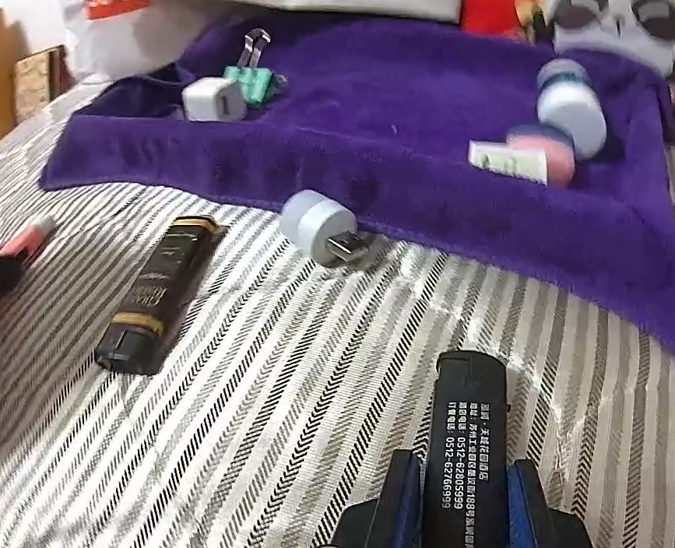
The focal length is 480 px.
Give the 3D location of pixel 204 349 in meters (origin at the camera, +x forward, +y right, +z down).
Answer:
(0.162, -0.047, 0.025)

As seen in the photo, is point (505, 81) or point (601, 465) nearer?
point (601, 465)

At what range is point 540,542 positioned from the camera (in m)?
0.07

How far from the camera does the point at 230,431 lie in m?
0.14

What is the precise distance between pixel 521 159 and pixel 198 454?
158 millimetres

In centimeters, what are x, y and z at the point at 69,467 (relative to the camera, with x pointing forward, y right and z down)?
(13.2, -9.3, 5.7)

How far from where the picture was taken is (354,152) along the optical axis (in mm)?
181

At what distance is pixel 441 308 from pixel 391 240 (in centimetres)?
4.2

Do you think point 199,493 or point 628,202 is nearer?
point 199,493

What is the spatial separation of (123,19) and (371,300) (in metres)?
0.41

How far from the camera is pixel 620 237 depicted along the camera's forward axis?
139 mm

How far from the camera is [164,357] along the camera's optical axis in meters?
0.16

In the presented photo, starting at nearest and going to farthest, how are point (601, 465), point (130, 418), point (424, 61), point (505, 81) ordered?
point (601, 465) → point (130, 418) → point (505, 81) → point (424, 61)

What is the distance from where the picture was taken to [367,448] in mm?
127

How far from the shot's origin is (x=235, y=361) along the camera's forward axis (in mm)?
157

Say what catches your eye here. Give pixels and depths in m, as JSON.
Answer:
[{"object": "black lighter", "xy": [463, 483], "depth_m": 0.103}]

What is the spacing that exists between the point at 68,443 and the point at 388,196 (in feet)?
0.48

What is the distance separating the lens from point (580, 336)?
14.6cm
